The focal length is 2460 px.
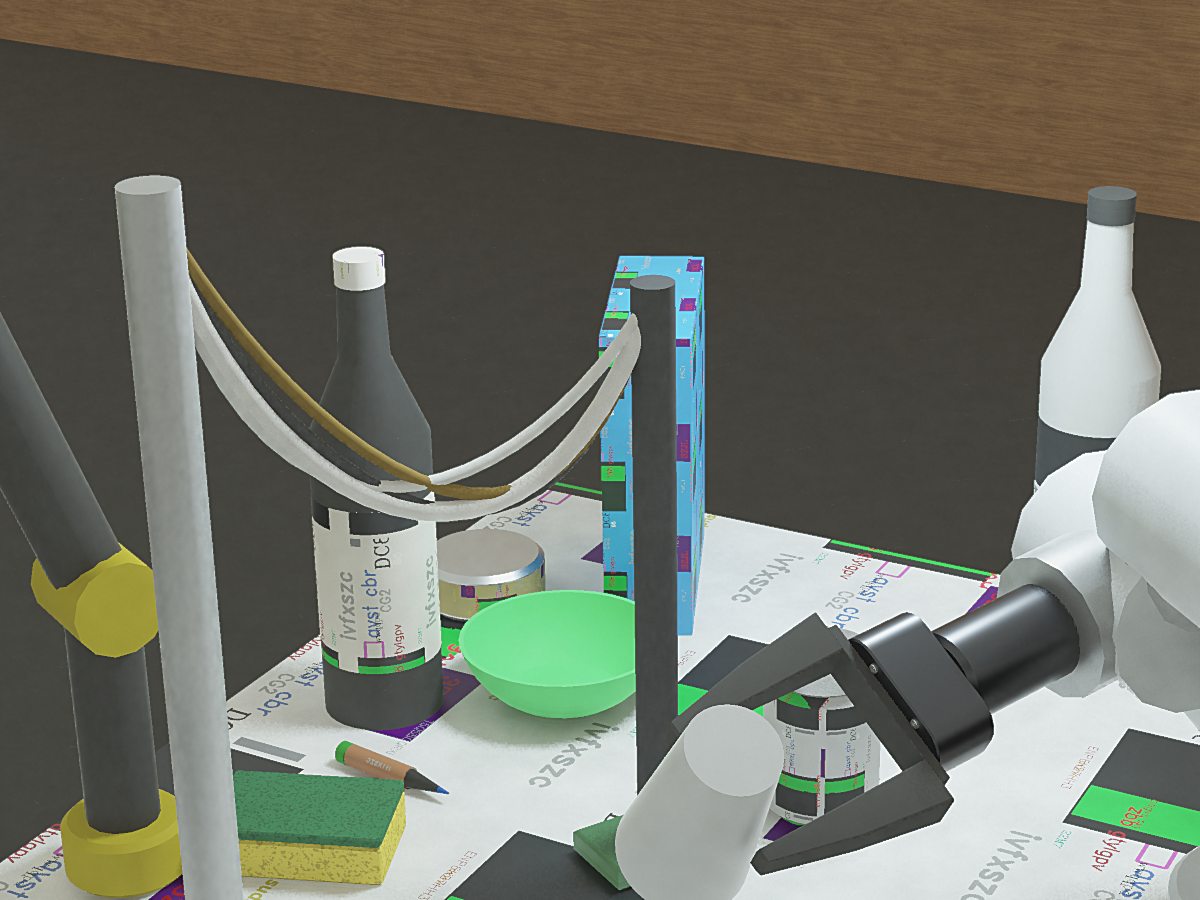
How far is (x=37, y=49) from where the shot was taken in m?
6.651

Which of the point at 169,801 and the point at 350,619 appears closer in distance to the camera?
the point at 169,801

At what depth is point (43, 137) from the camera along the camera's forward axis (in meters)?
5.842

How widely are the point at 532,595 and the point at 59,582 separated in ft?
1.297

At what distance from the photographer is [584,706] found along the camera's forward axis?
1.520 meters

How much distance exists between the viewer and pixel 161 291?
1117mm

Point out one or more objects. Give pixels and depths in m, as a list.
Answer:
- sponge (318, 826): 1.381 m
- cup (702, 809): 1.108 m

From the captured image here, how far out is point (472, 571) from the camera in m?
1.670

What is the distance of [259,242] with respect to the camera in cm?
507.7

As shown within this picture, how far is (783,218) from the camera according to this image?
5163 mm

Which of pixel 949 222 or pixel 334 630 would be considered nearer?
pixel 334 630

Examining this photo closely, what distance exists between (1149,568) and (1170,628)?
55 millimetres

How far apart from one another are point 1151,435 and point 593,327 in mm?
3397

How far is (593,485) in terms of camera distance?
12.822 ft

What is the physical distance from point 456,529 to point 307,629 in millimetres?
379

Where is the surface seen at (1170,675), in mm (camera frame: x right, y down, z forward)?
(288, 114, 1239)

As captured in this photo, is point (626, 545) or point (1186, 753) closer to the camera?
point (1186, 753)

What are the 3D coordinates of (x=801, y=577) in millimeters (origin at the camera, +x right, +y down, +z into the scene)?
(142, 90, 1732)
